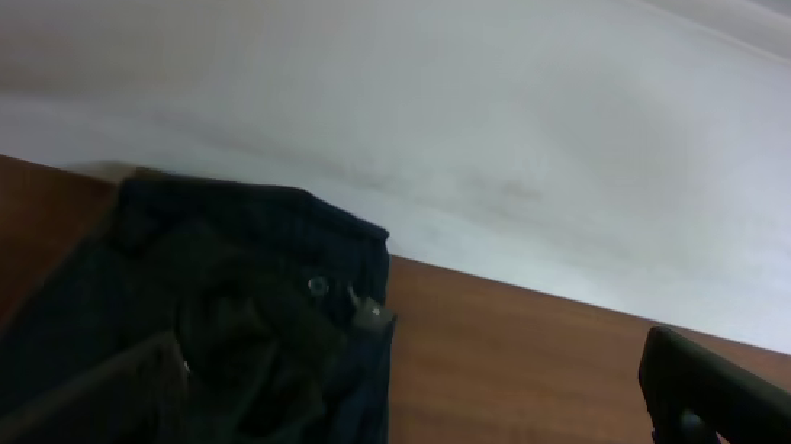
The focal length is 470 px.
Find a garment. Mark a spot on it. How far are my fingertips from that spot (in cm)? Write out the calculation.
Where the fingertips would meet: at (411, 355), depth ≈ 9.5 cm
Garment: at (235, 264), depth ≈ 37.5 cm
Ahead = object depth − fingertip depth = 37.5 − 9.5 = 28.0 cm
Right of the fingertips ≈ -14.3 cm
Down from the fingertips ≈ 2.7 cm
Straight-line distance = √(ahead² + right² + down²) = √(28.0² + (-14.3)² + 2.7²) = 31.6 cm
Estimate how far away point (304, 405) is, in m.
0.327
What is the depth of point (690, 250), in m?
0.456
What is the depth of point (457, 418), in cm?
46.0
